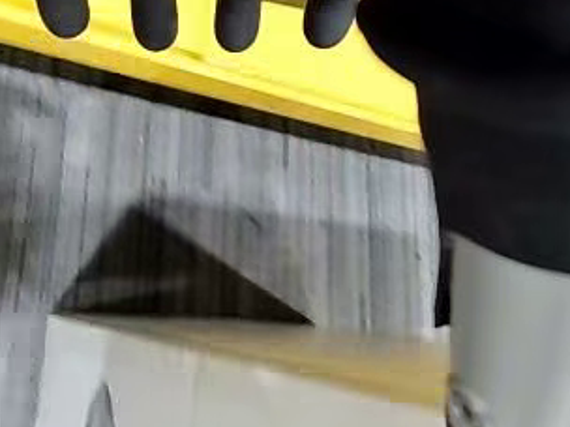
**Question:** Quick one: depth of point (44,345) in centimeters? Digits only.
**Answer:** 55

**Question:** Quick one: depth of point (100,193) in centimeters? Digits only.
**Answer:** 59

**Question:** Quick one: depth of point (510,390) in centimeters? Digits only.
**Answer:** 8

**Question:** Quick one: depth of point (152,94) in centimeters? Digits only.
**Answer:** 64

